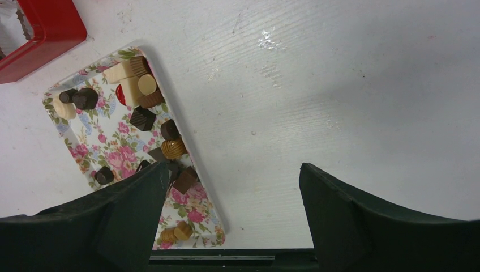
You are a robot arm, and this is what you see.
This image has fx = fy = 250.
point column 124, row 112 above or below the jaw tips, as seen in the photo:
above
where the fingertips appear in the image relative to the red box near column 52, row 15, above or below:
below
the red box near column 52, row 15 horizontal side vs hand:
left
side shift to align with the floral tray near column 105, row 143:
left by 7.9 inches
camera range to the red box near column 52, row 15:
10.9 inches
